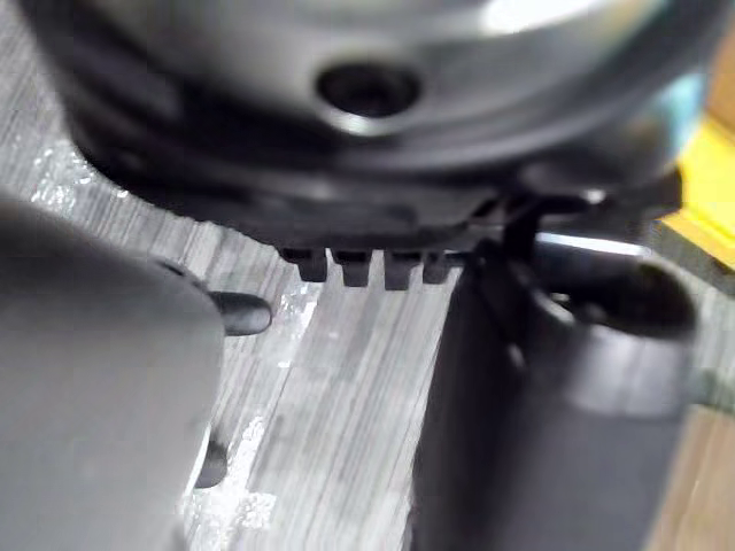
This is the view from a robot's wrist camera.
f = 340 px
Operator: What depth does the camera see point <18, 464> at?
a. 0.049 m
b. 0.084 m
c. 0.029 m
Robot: b
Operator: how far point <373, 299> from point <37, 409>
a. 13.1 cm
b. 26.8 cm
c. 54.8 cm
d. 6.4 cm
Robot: c
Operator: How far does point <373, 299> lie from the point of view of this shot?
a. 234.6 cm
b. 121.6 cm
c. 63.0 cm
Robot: c
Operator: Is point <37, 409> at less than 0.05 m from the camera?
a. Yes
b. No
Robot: b
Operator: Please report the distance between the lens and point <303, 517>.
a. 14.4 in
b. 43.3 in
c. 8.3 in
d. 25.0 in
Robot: d
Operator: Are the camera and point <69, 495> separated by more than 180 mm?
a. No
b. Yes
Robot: a
